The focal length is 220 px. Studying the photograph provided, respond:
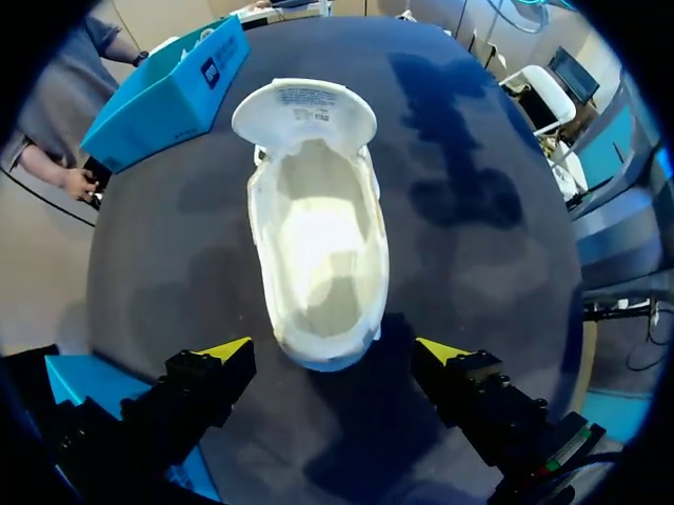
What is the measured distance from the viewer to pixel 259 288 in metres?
0.229

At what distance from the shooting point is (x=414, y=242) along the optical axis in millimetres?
233

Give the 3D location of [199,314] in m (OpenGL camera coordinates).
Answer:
(-0.161, -0.067, -0.224)

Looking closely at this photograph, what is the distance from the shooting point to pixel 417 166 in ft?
0.836

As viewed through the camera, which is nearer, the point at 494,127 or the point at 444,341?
the point at 444,341

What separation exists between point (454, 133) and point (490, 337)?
11.56 inches

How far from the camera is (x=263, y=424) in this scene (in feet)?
0.634

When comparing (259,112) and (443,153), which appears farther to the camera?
(443,153)

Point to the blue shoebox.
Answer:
[170,88]

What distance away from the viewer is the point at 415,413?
0.625ft

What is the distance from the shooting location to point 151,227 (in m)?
0.255

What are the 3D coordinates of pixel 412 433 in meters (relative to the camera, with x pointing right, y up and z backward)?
(0.088, -0.202, -0.184)

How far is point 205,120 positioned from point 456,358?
16.71 inches

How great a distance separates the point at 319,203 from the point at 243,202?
10.2 cm

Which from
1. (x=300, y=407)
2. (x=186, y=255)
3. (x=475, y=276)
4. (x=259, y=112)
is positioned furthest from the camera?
(x=186, y=255)

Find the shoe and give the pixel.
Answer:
(317,242)

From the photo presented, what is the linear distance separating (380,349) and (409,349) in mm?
30

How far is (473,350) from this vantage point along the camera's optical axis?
20.2 cm

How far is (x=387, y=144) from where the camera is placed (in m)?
0.264
